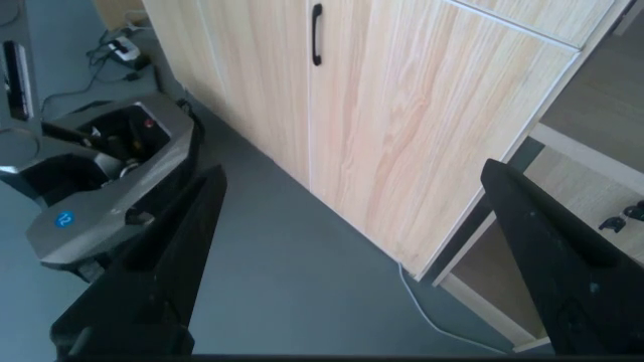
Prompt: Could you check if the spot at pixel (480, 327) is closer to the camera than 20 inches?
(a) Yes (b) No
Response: (b)

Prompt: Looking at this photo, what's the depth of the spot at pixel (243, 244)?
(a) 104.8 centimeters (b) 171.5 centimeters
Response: (a)

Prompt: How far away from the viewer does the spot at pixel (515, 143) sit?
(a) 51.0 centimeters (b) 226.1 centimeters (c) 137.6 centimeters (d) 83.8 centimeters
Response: (a)

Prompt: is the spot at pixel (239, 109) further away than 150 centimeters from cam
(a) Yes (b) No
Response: (b)

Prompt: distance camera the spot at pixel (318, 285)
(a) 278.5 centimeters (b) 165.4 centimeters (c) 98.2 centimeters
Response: (c)

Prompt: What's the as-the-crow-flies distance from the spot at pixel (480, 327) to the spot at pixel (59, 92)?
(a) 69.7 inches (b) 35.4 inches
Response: (a)

